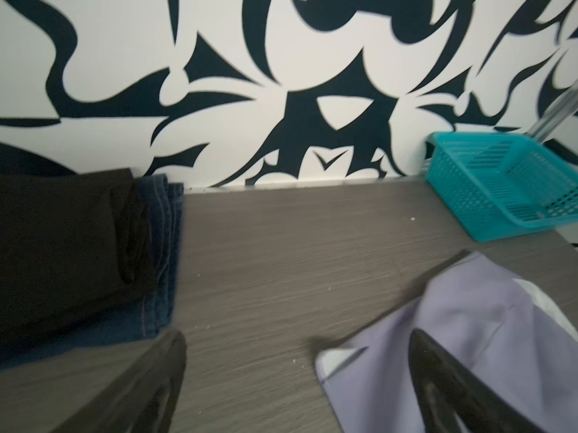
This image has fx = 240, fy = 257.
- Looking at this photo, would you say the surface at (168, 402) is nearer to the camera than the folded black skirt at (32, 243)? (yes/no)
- yes
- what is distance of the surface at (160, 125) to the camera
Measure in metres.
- 0.385 metres, roughly.
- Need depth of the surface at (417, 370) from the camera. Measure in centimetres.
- 8.9 centimetres, roughly.
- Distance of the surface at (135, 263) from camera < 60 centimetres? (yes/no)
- yes
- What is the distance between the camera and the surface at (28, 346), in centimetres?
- About 25.6 centimetres from the camera.
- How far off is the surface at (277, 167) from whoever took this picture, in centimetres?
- It's roughly 51.6 centimetres from the lens.
